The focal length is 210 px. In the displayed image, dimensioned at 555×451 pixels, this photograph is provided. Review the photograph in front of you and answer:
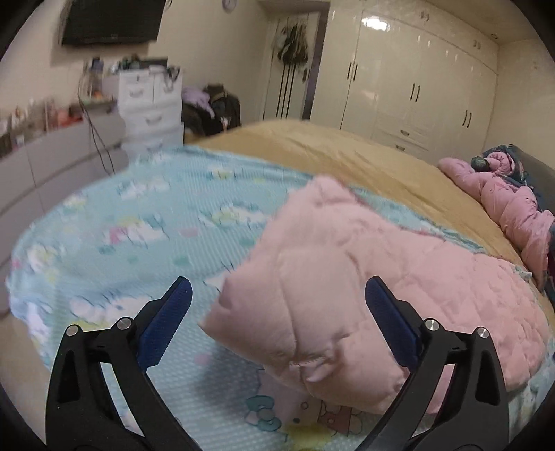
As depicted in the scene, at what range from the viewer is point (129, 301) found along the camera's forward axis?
0.199 meters

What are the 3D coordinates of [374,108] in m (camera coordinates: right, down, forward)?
(1.166, -1.348, 2.119)

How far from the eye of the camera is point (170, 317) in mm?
82

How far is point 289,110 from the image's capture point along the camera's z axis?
282.7 cm

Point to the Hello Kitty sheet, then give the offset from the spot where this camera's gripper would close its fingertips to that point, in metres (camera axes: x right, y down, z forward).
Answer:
[115, 236], offset (-0.271, -0.010, 0.153)

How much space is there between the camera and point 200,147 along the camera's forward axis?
0.620 metres

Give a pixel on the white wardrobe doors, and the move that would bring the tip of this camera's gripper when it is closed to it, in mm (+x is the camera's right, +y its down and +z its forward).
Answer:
[415, 79], offset (1643, -1709, 1586)

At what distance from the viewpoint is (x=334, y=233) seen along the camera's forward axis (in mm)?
211

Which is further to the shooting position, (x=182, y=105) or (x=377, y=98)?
(x=377, y=98)

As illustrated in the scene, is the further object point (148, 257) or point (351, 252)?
point (148, 257)

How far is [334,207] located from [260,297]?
0.590 ft

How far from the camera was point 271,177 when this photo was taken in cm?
53.6

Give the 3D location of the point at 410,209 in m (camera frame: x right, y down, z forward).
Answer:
(0.397, -0.034, 0.546)

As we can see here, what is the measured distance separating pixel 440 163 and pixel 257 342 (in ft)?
6.290

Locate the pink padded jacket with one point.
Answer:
[360, 284]

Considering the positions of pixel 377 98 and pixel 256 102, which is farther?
pixel 256 102

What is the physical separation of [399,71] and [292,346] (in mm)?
2845

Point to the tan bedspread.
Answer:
(347, 155)

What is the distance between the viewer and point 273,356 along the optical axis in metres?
0.110

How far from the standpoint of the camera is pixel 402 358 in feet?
0.200

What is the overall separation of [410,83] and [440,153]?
950mm
